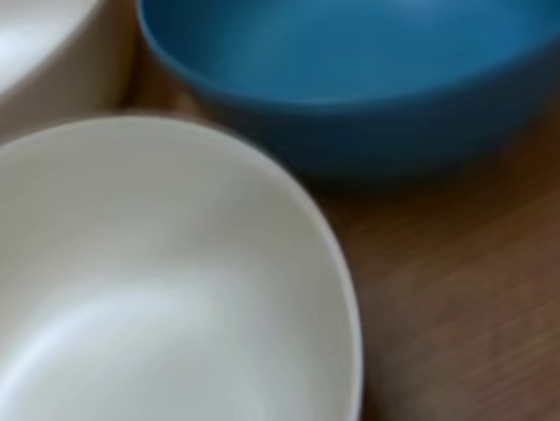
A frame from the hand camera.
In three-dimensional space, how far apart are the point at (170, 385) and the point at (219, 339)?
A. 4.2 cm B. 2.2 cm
B
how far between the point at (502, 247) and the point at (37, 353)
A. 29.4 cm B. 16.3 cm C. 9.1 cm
B
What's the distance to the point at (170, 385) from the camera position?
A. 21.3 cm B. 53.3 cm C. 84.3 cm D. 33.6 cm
A
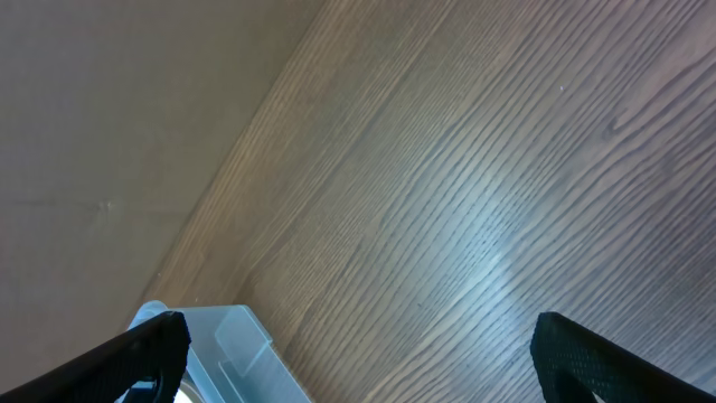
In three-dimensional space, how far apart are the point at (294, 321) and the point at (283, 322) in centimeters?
1.8 cm
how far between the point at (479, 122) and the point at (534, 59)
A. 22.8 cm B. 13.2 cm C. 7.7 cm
C
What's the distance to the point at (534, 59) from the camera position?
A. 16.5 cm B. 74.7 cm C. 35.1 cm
C
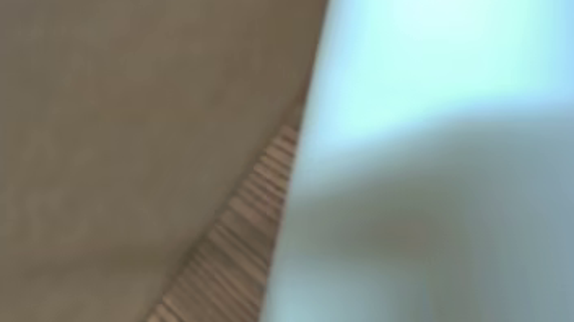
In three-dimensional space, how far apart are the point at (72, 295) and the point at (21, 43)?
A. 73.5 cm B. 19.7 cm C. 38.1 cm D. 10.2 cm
D
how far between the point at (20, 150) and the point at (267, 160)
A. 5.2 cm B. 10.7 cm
B
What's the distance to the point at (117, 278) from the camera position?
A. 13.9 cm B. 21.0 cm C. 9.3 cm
B
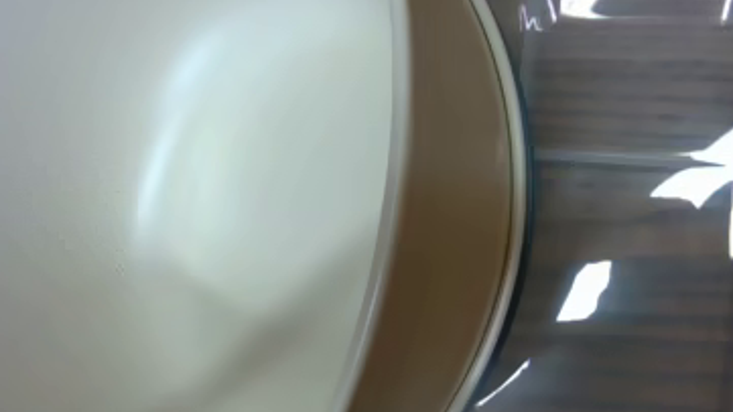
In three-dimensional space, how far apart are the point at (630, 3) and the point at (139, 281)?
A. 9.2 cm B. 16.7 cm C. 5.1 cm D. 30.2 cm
B
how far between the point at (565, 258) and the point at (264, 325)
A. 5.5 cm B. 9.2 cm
B
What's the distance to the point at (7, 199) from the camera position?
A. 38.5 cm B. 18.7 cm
B
